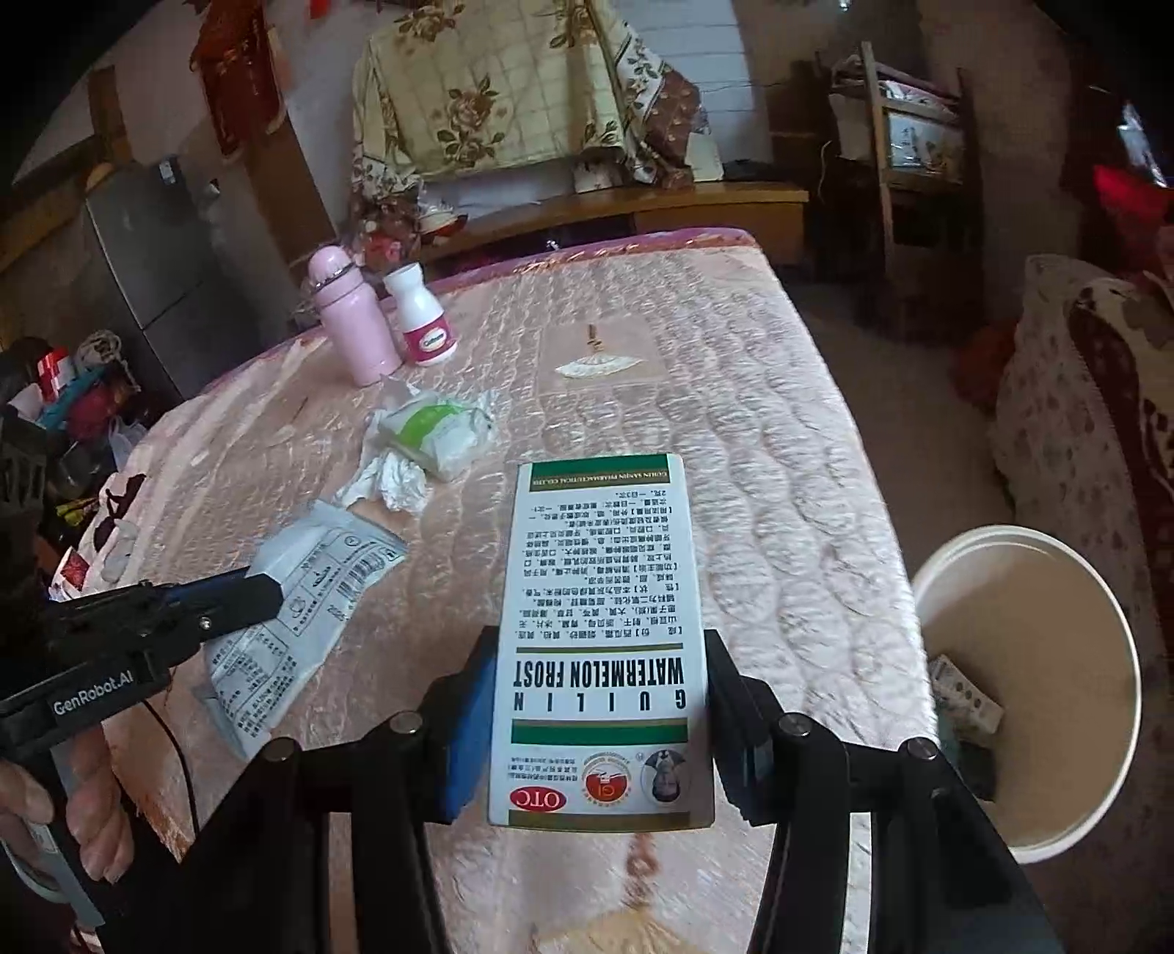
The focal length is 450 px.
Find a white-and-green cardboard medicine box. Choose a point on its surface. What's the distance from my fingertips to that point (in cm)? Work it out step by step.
Where the fingertips would meet: pixel (598, 641), depth ≈ 12.9 cm
White-and-green cardboard medicine box: pixel (602, 624), depth ≈ 10.3 cm
Forward = object depth − fingertip depth = 10.3 − 12.9 = -2.6 cm
Right of the fingertips ≈ 0.1 cm
Down from the fingertips ≈ -1.1 cm
Distance = √(forward² + right² + down²) = √((-2.6)² + 0.1² + (-1.1)²) = 2.8 cm
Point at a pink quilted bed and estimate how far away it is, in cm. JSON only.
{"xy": [771, 439], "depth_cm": 25.3}
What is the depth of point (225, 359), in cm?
143.6
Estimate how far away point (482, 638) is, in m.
0.106
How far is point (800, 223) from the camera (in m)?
1.036
